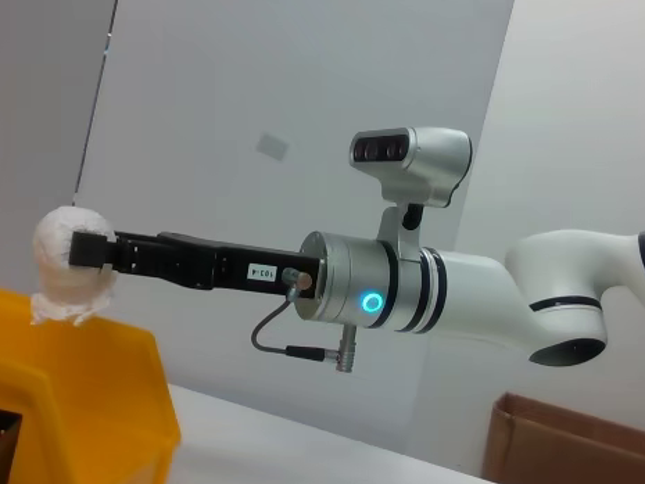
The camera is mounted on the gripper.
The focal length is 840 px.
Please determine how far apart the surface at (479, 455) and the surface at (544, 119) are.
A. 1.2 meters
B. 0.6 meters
A

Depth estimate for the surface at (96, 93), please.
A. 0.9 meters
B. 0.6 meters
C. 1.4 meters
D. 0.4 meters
A

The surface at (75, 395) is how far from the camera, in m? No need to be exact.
0.5 meters

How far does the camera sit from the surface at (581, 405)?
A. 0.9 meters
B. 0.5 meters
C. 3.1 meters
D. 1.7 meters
C

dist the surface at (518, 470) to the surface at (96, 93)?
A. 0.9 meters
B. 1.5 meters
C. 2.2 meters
C

